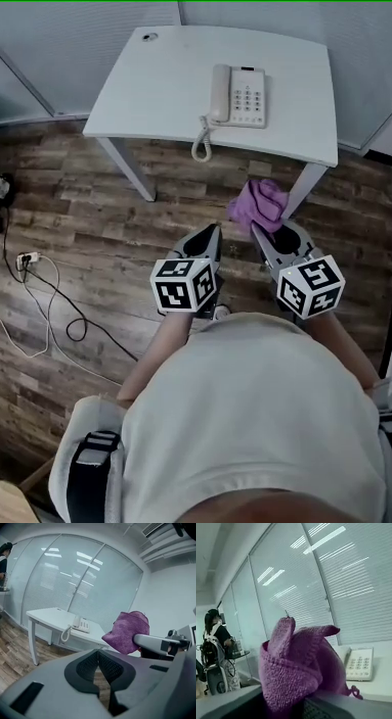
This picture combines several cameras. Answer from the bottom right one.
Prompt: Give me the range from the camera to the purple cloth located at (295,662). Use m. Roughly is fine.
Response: 0.08 m

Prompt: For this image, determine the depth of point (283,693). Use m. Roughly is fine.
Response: 0.07 m

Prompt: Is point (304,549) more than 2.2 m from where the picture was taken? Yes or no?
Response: No

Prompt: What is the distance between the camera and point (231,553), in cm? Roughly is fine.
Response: 229 cm

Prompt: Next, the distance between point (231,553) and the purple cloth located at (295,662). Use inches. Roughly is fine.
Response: 120 in

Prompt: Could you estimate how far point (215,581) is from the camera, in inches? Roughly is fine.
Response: 143 in

